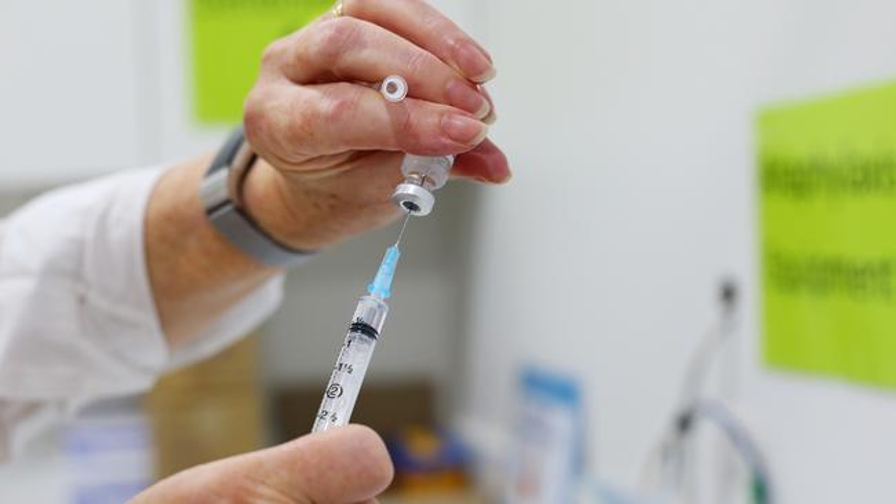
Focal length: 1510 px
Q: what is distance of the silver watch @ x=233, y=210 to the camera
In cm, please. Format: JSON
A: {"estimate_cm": 59.6}
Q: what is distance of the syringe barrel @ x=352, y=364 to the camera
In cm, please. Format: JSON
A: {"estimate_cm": 47.7}
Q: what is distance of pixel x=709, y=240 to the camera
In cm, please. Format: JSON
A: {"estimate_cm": 69.7}
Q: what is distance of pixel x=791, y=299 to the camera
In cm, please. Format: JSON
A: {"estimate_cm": 63.2}
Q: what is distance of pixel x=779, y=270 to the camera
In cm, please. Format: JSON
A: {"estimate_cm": 63.9}
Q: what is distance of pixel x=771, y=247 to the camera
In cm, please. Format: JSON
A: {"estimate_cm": 64.4}
